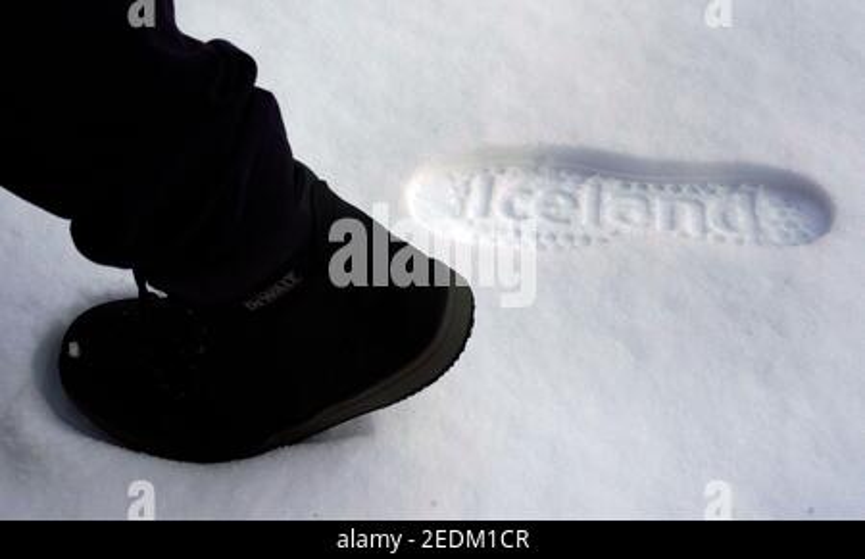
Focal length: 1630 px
The estimated depth of the boot sole from the camera is 114.4cm.
The black boot sits 112.1cm from the camera.
Measured along its longest side, the black boot is about 28.6cm.
